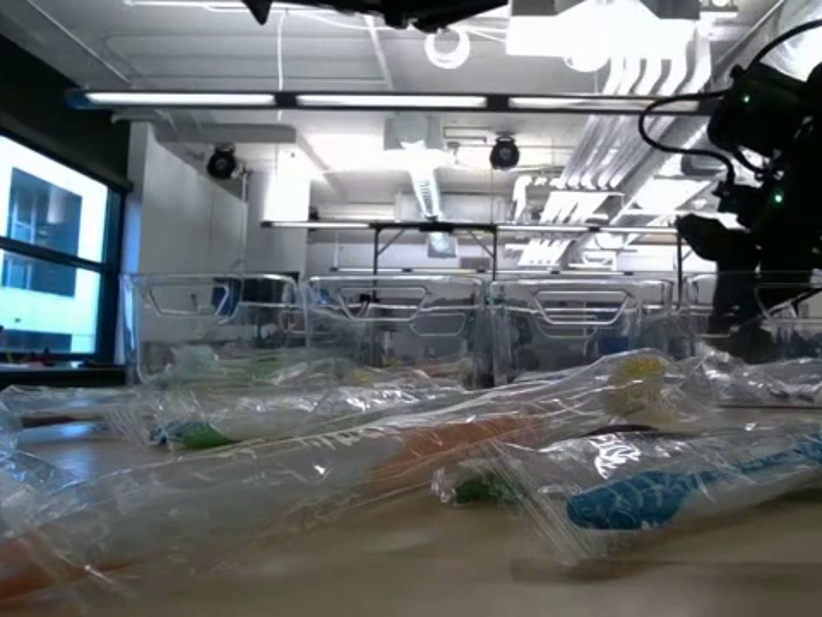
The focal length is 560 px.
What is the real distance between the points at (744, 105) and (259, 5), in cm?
42.2
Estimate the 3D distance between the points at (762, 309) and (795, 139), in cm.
16.1
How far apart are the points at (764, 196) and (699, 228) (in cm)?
8.2
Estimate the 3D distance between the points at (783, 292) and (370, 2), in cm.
44.1
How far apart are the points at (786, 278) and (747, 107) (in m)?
0.165
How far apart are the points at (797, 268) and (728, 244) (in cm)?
10.1
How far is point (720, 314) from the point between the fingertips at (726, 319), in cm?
2.3
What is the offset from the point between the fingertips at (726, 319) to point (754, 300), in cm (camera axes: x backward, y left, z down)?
1.5, -2.1, -1.9
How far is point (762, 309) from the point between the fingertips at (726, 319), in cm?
3.6
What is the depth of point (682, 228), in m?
0.513
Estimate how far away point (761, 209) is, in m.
0.515
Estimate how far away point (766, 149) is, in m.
0.489
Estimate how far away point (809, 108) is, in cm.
47.1
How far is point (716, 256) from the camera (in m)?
0.485
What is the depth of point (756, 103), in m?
0.481
